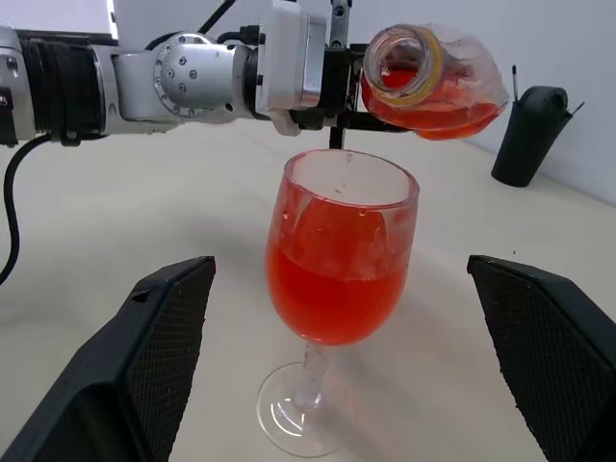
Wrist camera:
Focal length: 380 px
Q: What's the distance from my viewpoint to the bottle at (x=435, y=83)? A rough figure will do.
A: Approximately 19 cm.
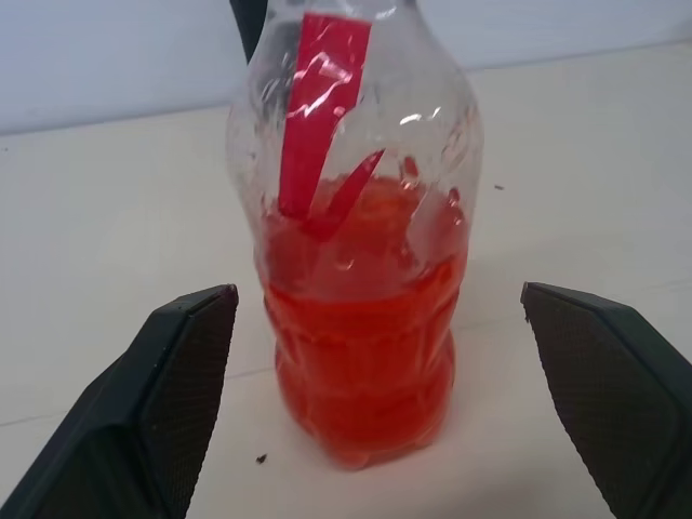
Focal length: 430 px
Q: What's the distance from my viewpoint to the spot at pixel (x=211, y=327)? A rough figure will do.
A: Approximately 9 cm.
